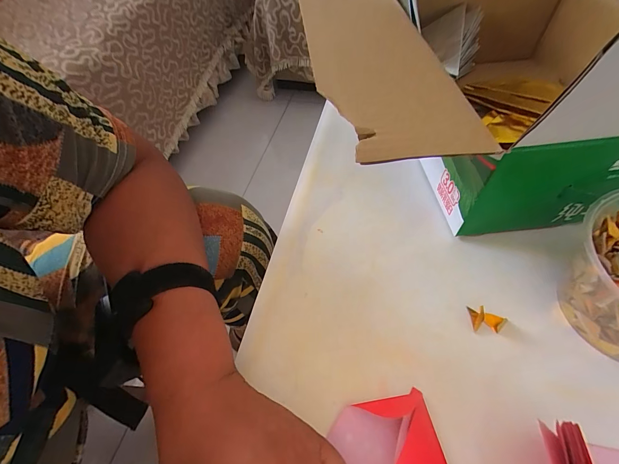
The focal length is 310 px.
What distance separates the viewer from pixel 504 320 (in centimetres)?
27.0

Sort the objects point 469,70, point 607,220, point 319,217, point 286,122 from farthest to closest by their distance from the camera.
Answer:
1. point 286,122
2. point 469,70
3. point 319,217
4. point 607,220

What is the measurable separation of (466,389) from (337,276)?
13.8 centimetres

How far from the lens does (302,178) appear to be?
14.95 inches

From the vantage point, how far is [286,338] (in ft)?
0.87

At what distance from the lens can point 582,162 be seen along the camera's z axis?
0.25m

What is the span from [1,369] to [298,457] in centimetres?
20.3

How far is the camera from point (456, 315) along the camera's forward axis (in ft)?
0.90

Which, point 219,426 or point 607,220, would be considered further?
point 607,220

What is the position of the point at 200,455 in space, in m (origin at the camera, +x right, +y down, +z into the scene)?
(-0.058, 0.119, 0.165)

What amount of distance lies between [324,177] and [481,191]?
181mm

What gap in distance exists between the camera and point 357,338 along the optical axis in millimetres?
265

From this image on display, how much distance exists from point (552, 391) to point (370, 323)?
0.14m

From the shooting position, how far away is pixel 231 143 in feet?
4.02

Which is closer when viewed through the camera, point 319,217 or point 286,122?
point 319,217

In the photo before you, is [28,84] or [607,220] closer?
[28,84]

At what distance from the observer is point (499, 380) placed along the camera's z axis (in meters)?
0.24

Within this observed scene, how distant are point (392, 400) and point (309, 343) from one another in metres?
0.08

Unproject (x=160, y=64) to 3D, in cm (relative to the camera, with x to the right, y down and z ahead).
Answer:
(-43.3, -48.7, 90.3)

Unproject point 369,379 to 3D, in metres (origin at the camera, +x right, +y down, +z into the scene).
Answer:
(0.048, 0.117, 0.245)

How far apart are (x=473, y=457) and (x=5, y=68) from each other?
0.39 m

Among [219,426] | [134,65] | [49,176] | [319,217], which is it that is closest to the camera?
[219,426]

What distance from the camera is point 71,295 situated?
31.7cm
